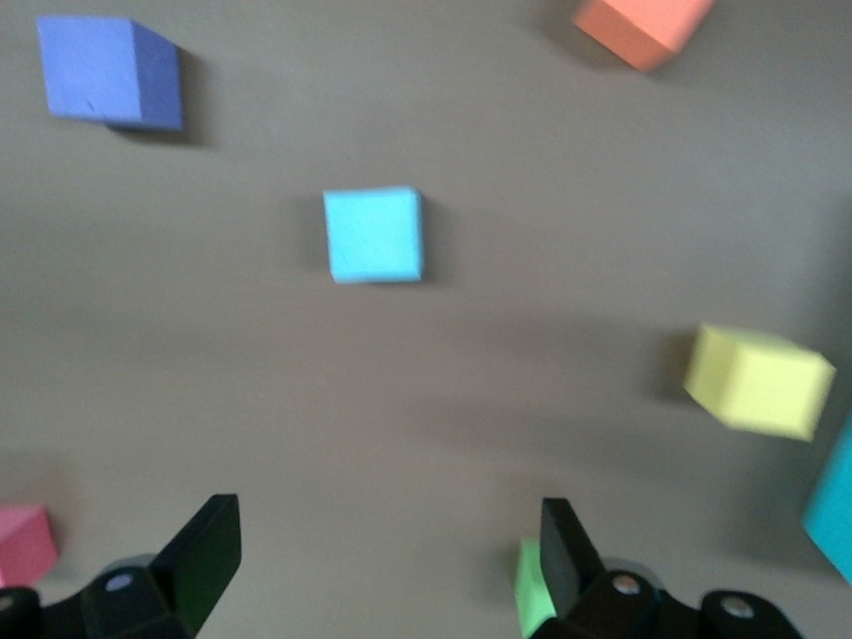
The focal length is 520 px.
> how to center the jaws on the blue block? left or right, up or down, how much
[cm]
Left by 2.5 centimetres, up by 9.6 centimetres.
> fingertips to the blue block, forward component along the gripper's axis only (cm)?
20.7 centimetres.
